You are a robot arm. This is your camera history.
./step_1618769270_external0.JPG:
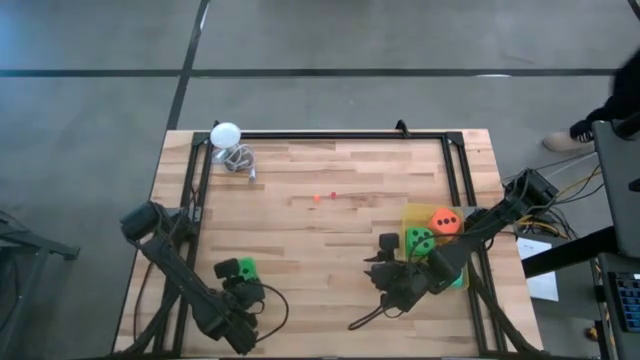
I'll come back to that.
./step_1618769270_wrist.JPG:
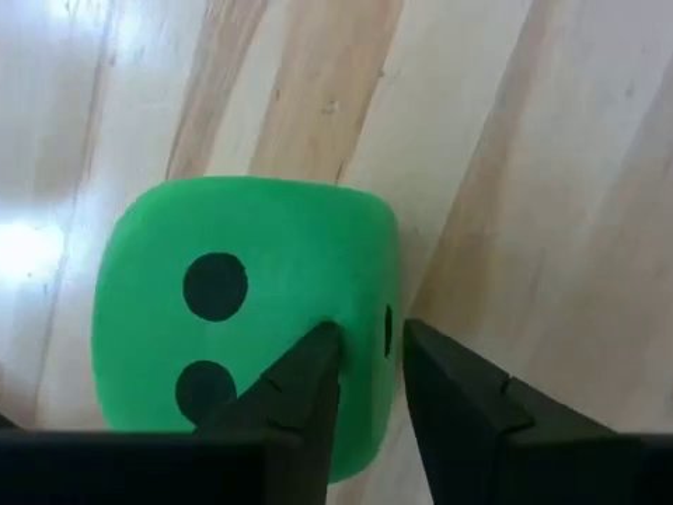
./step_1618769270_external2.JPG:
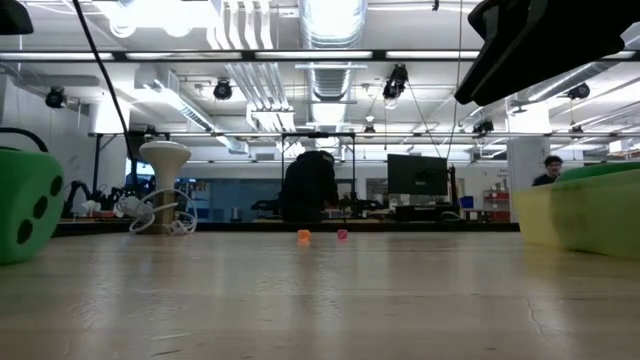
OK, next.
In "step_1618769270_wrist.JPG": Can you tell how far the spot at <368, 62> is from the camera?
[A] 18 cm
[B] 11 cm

A

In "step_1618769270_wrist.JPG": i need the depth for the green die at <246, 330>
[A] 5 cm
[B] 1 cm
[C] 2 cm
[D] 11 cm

D

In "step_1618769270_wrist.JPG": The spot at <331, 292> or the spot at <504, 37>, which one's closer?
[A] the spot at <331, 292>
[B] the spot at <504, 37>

A

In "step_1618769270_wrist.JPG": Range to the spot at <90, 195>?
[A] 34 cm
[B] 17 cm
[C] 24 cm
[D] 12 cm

C

